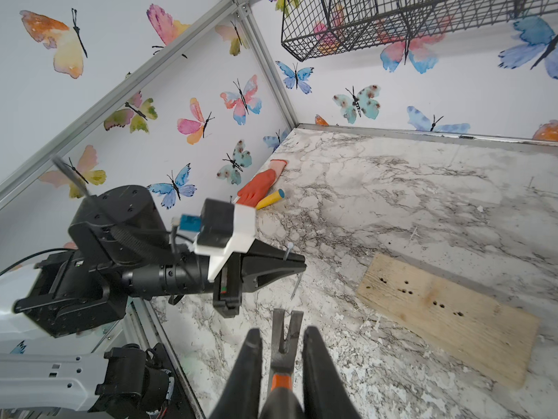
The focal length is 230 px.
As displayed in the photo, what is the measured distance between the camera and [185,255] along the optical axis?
250mm

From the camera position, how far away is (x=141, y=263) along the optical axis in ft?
0.736

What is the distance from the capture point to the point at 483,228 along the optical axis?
0.397m

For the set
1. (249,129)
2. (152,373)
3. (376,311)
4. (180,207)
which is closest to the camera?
(376,311)

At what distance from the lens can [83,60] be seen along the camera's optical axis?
49.9 cm

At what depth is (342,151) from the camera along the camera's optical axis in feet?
2.197

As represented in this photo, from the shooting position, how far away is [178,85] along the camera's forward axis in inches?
24.84

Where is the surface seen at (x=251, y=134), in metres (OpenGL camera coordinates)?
(-0.095, 0.245, -0.817)

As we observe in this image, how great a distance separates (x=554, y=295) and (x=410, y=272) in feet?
0.560

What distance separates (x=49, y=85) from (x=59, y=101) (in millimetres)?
29

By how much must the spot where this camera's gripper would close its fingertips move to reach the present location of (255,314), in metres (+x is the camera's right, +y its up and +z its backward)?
(-0.049, -0.157, -0.399)

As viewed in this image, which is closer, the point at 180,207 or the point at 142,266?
the point at 142,266

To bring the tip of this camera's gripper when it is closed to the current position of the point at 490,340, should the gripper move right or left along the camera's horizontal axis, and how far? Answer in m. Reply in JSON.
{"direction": "right", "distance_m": 0.259}

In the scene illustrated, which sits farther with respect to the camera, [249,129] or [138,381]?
[249,129]

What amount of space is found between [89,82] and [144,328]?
1.864 feet

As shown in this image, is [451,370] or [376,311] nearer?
[451,370]

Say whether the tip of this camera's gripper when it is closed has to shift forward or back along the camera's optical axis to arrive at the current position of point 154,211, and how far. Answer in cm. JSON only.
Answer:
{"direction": "forward", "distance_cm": 12.6}

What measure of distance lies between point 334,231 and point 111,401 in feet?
1.568

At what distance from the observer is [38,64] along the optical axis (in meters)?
0.461

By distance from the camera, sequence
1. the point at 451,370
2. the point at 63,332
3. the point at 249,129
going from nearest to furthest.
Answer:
the point at 63,332
the point at 451,370
the point at 249,129

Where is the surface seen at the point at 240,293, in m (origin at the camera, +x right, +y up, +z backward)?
(-0.038, -0.078, -0.235)

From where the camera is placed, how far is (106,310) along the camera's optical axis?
22.7 cm

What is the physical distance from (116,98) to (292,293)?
55.1 centimetres

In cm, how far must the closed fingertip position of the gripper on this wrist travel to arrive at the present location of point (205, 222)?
10.6

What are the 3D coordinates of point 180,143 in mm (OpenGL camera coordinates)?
(-286, 179, -678)

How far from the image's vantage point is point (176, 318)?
0.589 meters

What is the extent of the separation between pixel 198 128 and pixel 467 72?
0.655 metres
